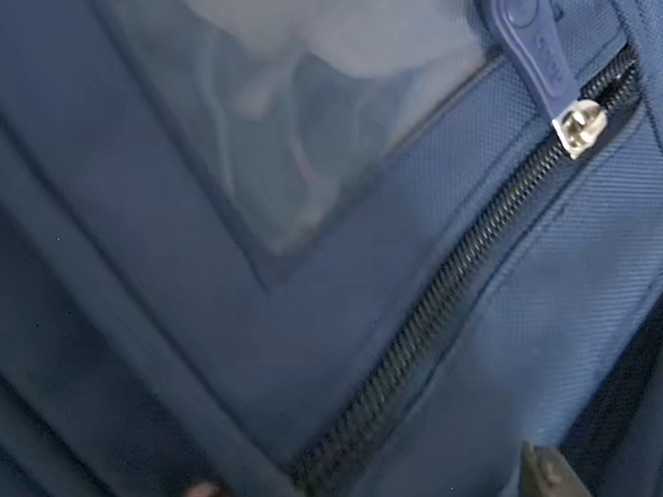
Q1. So is pixel column 372, row 7 further from the camera than 20 centimeters, would you say?
A1. no

Q2. Report the point-to-point distance between pixel column 376, row 99 and pixel column 444, row 72. Use a full sentence.
A2. Between pixel column 376, row 99 and pixel column 444, row 72, the distance is 1.7 centimeters.

Q3. Find the distance between pixel column 444, row 72 and the camera. Use a full sentence.
A3. The distance between the lens and pixel column 444, row 72 is 11.1 centimeters.

Q4. What depth does the camera see pixel column 376, row 99 at? Use a full sentence.
A4. The range from the camera to pixel column 376, row 99 is 10.6 centimeters.

